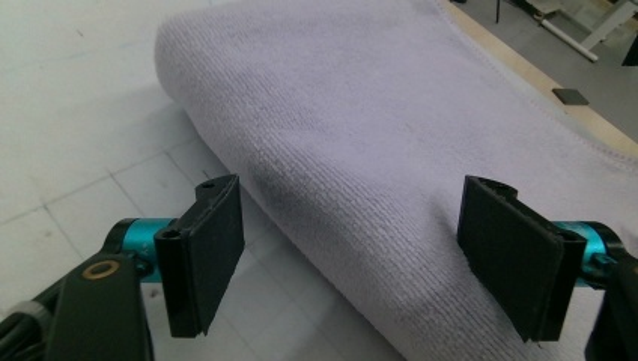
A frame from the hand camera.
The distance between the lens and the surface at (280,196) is 8.9 cm.
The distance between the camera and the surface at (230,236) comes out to 8.2 cm.
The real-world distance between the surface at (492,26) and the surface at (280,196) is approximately 257.0 cm.
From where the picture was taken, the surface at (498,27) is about 217.6 cm away.
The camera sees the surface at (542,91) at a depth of 31.1 cm.
